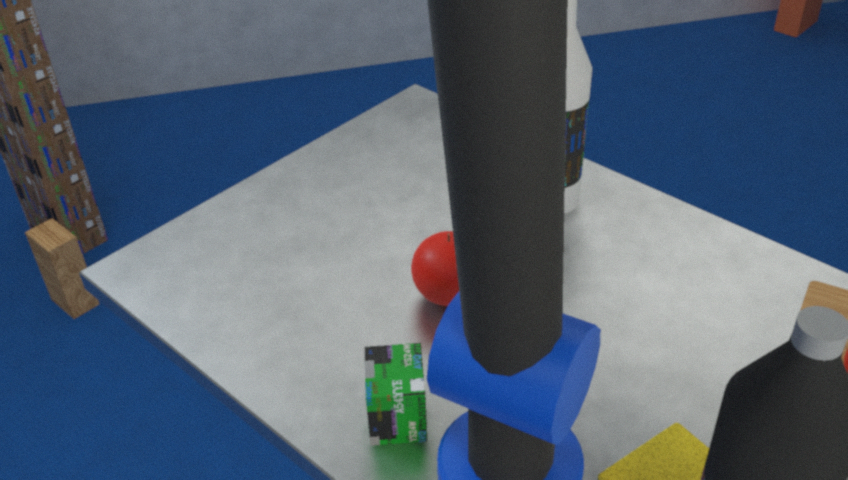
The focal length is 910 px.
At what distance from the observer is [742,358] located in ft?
3.084

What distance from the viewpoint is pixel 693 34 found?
343.5cm

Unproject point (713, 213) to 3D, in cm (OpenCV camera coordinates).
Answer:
(82.3, -7.5, 258.5)

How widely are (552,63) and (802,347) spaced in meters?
0.228

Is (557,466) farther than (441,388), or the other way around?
(557,466)

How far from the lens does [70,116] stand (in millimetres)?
3108

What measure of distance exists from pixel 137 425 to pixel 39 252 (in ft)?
1.719

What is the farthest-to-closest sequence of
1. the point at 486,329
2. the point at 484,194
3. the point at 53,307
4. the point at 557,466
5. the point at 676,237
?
1. the point at 53,307
2. the point at 676,237
3. the point at 557,466
4. the point at 486,329
5. the point at 484,194

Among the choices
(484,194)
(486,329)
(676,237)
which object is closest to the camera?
(484,194)

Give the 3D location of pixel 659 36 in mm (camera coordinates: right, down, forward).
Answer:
(888, -768, 3431)

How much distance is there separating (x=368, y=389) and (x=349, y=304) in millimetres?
203

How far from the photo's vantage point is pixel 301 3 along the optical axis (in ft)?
10.238

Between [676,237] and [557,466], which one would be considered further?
[676,237]

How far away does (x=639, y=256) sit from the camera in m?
1.070

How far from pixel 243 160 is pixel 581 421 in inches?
84.80

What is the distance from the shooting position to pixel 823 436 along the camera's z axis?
0.553 metres

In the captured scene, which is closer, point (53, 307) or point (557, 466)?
point (557, 466)

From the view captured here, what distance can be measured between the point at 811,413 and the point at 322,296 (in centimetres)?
59.7

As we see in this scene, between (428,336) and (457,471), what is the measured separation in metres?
0.206

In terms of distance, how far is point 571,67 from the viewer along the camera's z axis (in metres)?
1.015

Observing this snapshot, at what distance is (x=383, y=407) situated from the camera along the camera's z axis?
0.834m

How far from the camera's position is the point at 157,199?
2719 mm

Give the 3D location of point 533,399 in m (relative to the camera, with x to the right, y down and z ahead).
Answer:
(0.082, 0.119, 0.679)
